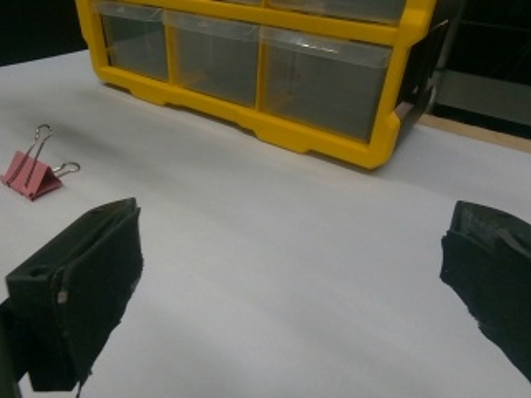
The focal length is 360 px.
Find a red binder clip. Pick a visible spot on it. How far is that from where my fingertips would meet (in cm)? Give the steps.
Where the fingertips would meet: pixel (283, 219), depth: about 11.2 cm
Red binder clip: pixel (29, 178), depth: about 27.4 cm
Forward = object depth - fingertip depth = 27.4 - 11.2 = 16.2 cm
Right of the fingertips: about -18.1 cm
Down from the fingertips: about -2.2 cm
Straight-line distance = sqrt(forward^2 + right^2 + down^2) = sqrt(16.2^2 + (-18.1)^2 + (-2.2)^2) = 24.4 cm
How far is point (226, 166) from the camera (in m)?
0.32
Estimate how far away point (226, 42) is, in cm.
35.0
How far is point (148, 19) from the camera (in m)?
0.38
